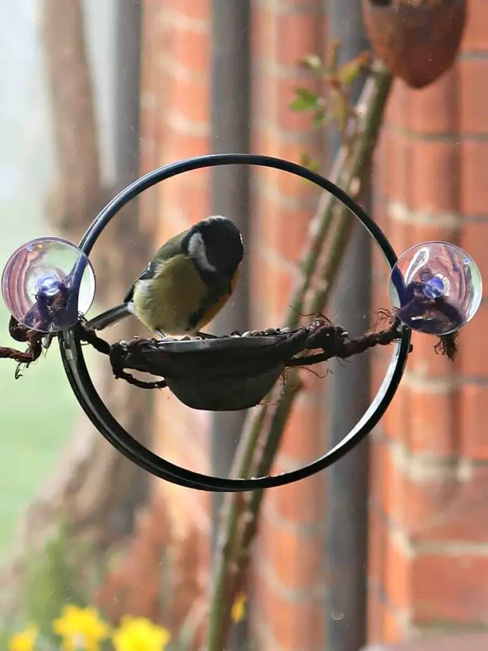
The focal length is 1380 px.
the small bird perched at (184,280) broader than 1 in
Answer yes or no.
Yes
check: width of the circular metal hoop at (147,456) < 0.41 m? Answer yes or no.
Yes
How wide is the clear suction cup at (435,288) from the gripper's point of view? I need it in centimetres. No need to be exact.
6 cm
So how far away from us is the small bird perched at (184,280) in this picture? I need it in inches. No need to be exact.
36 in
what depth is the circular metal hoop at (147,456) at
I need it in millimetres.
888 mm
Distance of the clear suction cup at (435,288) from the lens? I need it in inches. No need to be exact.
35 in
